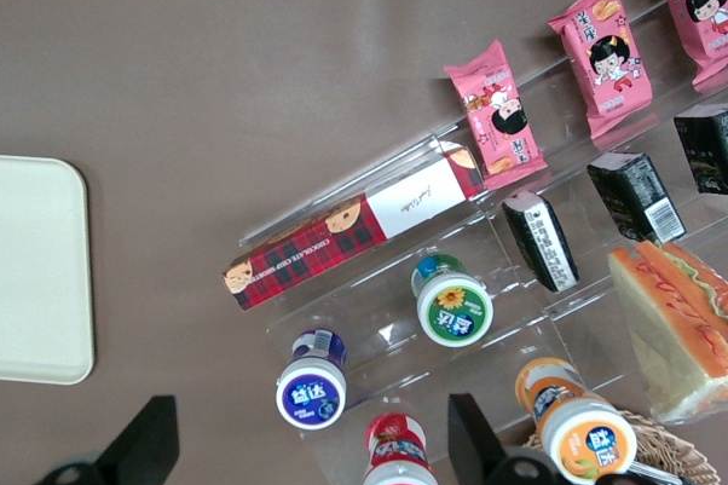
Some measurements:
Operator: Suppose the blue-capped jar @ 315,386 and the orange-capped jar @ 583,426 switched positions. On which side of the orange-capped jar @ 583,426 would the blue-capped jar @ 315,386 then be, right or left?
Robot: right
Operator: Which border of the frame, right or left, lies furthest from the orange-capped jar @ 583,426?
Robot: left
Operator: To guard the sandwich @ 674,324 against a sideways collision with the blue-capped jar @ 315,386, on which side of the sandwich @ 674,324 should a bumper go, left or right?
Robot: left
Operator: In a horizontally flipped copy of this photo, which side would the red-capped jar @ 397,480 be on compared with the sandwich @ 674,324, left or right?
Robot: right
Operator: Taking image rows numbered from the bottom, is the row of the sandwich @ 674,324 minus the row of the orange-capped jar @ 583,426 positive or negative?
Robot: positive
